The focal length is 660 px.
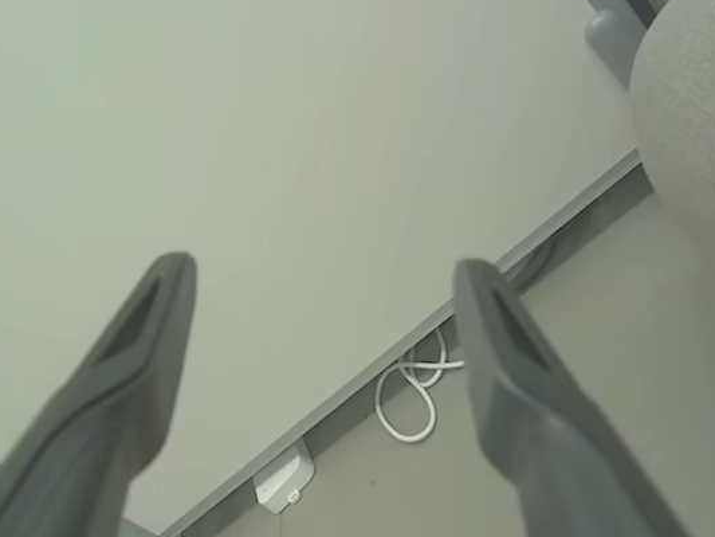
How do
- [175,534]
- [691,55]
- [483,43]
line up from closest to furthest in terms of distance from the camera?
1. [691,55]
2. [483,43]
3. [175,534]

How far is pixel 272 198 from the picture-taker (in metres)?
0.761

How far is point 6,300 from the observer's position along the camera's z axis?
2.604 feet

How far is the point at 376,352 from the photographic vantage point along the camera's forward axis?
0.892 metres

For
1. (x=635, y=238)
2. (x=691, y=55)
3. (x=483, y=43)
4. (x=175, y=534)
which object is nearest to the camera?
(x=691, y=55)

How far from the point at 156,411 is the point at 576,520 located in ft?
0.169

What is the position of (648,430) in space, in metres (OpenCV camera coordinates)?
(0.276, 0.155, 0.642)

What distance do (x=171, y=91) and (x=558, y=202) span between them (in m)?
0.471

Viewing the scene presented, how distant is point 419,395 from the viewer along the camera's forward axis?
91.8cm

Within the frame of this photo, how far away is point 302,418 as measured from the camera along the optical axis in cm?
93.9

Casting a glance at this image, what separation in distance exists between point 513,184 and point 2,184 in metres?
0.590

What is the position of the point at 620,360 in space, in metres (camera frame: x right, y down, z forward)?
(0.278, 0.098, 0.715)

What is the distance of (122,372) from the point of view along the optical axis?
0.263ft

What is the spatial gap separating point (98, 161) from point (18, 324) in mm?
255

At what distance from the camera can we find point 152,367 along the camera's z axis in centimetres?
8.3

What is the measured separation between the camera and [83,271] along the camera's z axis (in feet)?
2.576

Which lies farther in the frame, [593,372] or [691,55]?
[593,372]

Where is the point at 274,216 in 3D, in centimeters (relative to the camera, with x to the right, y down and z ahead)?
(-10.1, -6.1, 77.4)

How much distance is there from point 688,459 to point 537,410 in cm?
60.7

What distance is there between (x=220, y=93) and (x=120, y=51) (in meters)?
0.110

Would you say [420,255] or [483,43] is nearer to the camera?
[483,43]

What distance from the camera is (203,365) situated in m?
0.864

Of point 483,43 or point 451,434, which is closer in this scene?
point 483,43
